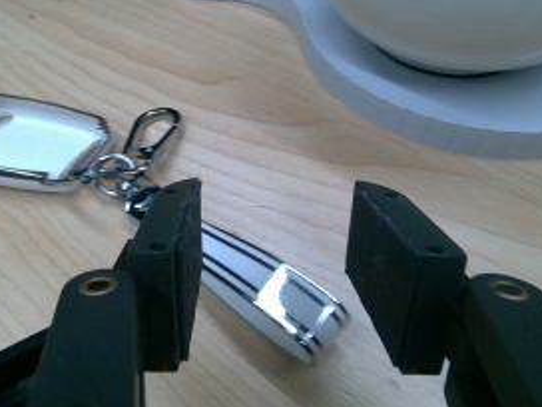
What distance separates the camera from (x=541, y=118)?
6.82 inches

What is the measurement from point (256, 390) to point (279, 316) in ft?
0.084

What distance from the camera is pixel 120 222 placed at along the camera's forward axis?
16.4 centimetres

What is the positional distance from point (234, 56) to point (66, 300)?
179 millimetres

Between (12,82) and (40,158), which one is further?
(12,82)

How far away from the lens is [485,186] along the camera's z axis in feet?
0.564

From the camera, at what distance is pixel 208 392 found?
0.130 metres

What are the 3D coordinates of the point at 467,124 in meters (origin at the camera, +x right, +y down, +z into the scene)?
(0.075, -0.030, 0.171)

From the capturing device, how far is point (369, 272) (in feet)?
0.324

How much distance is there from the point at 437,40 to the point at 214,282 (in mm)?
110

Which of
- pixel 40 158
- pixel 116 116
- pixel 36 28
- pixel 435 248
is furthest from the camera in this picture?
pixel 36 28

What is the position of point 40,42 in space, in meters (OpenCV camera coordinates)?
(-0.128, -0.089, 0.230)

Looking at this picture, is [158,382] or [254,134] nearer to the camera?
[158,382]

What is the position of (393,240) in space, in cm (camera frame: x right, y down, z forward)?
(2.4, 0.7, 8.7)

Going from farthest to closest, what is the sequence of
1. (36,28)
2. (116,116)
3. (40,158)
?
1. (36,28)
2. (116,116)
3. (40,158)

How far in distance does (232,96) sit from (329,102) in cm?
4.5

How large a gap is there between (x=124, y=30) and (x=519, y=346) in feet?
0.779

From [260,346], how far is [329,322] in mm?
27

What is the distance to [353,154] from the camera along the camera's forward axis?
0.596 feet

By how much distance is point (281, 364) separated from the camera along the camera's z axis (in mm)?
135

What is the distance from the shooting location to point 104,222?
16.4 centimetres

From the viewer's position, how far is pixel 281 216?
165 mm

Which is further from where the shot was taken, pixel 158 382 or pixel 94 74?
pixel 94 74
